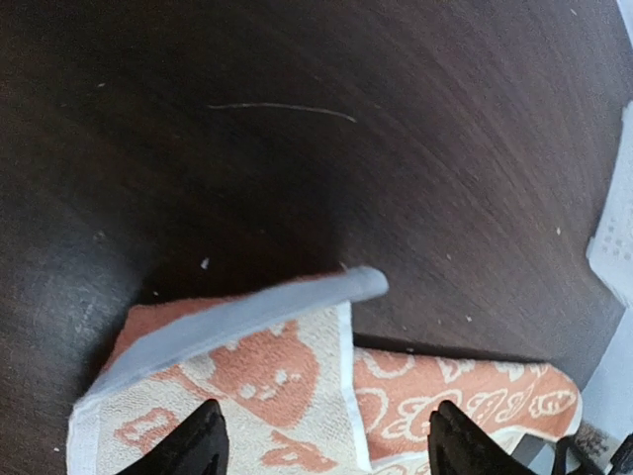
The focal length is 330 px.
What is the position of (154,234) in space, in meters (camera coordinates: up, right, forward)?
(0.005, -0.058, 0.103)

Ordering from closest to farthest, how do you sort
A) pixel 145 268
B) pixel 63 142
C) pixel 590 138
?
pixel 63 142
pixel 145 268
pixel 590 138

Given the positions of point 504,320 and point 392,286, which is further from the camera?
point 504,320

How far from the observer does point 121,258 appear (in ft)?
0.33

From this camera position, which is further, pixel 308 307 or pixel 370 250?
pixel 370 250

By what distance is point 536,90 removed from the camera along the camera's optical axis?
0.16 metres

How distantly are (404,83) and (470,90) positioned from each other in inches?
1.68

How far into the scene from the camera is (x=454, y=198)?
0.16m

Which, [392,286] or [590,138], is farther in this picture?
[590,138]

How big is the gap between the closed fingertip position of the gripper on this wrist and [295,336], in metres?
0.04

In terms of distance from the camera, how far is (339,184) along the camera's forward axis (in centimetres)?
12.8

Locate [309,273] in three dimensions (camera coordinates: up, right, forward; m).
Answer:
(-0.011, -0.006, 0.134)

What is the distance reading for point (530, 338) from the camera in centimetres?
25.3

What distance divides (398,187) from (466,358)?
14.1cm

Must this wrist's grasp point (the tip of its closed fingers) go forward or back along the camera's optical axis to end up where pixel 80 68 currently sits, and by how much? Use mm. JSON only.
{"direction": "back", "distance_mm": 18}

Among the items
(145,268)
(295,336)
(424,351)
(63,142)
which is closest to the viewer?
(63,142)

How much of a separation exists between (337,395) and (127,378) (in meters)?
0.09

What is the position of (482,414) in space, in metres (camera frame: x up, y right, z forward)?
(-0.144, 0.136, 0.242)

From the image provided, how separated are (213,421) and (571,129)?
28.1 cm

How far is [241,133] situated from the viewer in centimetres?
10.6

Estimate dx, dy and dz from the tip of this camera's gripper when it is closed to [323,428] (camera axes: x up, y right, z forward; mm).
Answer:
(-30, -2, 45)

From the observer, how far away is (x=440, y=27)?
12.4 cm

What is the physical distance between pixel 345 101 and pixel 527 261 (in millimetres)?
177

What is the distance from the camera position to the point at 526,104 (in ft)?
0.53

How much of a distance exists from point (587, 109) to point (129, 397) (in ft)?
1.17

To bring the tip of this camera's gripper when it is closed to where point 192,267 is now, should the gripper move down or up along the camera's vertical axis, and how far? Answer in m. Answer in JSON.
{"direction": "up", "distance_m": 0.046}

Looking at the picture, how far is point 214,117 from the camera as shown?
10.0cm
